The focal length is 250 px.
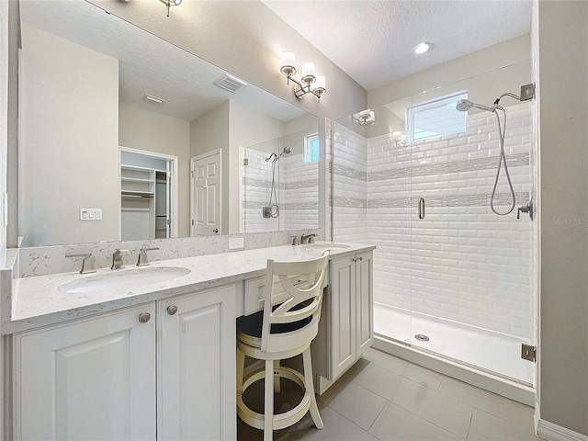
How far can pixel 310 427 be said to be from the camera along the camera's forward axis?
1382mm

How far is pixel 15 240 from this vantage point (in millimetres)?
1003

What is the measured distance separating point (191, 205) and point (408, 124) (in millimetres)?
2357

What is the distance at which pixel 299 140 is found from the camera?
226cm

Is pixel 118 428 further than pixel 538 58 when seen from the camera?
No

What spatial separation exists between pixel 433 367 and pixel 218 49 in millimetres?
2685

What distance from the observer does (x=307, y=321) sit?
1354mm

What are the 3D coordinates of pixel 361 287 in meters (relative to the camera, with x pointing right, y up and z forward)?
(0.49, -0.48, 1.85)

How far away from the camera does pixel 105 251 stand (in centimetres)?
120

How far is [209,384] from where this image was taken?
99 centimetres

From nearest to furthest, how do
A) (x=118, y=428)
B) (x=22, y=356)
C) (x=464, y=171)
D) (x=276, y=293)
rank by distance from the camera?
(x=22, y=356) < (x=118, y=428) < (x=276, y=293) < (x=464, y=171)

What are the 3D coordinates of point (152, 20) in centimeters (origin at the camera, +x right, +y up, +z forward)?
(-75, 106, 135)

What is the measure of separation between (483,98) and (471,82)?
7.5 inches

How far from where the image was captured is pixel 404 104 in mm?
2643

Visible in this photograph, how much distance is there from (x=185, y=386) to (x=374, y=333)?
1.84 meters

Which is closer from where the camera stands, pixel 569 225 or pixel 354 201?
pixel 569 225

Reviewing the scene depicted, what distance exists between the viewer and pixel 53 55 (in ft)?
3.54

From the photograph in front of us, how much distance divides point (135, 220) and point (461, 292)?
2.79 m

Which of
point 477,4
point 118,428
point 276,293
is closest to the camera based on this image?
point 118,428

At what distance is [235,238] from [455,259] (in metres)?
2.14

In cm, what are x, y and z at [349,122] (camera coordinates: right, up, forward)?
(60, 106, 275)

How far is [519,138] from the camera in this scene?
2.16 meters

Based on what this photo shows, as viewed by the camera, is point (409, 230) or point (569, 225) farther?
point (409, 230)
